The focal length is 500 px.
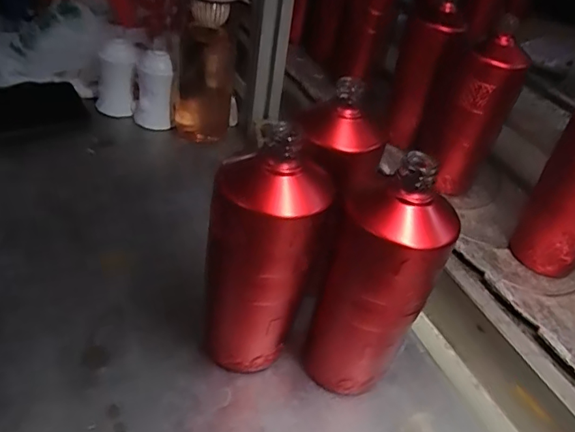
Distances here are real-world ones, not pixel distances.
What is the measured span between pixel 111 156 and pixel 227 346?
38.9cm

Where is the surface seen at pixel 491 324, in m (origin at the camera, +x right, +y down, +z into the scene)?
(0.196, 0.104, 0.481)

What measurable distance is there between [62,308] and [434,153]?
47.4cm

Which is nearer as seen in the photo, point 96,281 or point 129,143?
point 96,281

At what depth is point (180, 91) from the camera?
76.9 cm

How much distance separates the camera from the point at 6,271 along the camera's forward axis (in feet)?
1.58

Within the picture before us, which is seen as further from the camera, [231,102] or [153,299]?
[231,102]

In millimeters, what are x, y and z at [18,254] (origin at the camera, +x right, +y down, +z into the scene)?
(-268, 39, 498)

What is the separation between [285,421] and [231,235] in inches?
6.49

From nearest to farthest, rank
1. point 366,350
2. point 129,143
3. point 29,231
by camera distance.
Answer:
point 366,350 → point 29,231 → point 129,143

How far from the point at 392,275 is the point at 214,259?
14.6cm

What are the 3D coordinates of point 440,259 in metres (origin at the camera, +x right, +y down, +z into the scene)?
(0.105, 0.030, 0.344)

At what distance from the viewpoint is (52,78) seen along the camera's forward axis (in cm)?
80.6

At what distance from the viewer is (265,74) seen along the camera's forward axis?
699 mm

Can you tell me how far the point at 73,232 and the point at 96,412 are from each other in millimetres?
224

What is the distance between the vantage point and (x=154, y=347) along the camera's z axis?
0.44 metres

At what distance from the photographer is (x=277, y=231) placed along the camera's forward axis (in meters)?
0.33

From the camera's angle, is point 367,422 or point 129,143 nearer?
point 367,422

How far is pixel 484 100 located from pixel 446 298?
246 mm

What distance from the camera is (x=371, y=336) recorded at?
1.253 feet

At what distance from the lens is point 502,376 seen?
472 mm

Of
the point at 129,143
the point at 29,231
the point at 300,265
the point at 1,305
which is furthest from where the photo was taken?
the point at 129,143

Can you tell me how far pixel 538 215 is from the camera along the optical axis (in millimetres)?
563
